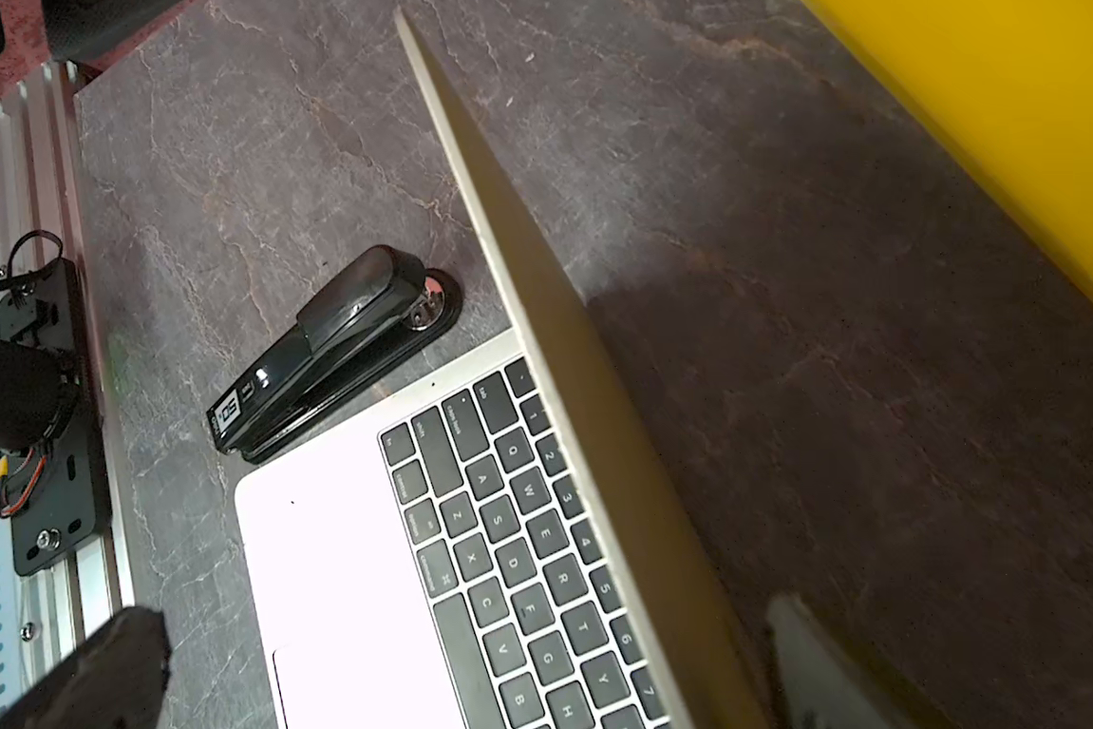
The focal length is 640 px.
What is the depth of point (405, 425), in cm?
34.2
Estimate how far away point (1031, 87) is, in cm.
27.3
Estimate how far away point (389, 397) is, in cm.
35.0
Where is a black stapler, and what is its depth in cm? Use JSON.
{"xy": [386, 303], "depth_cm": 31.0}
